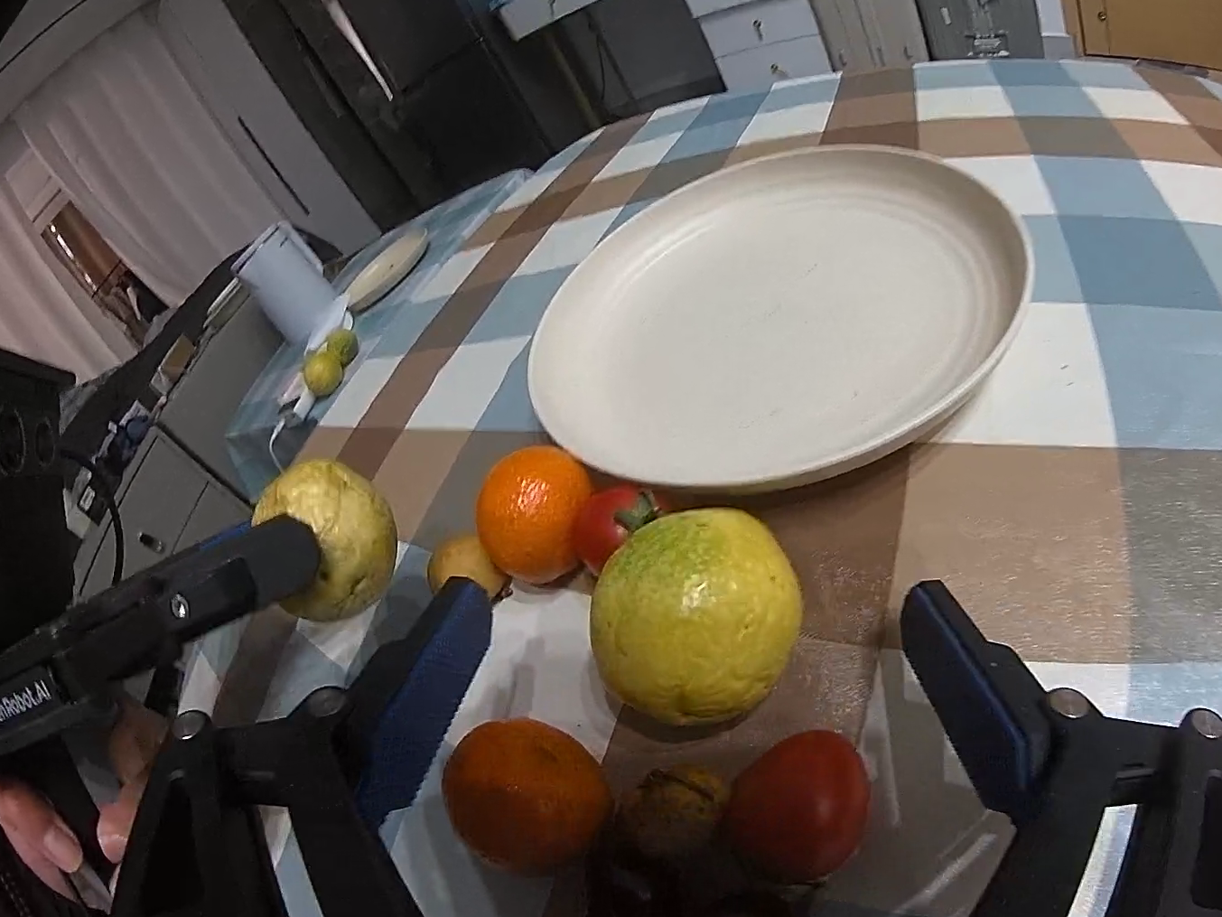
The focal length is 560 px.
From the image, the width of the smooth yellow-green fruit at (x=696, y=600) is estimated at 0.046 m.
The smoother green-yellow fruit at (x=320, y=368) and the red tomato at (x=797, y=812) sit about 0.728 m from each other.
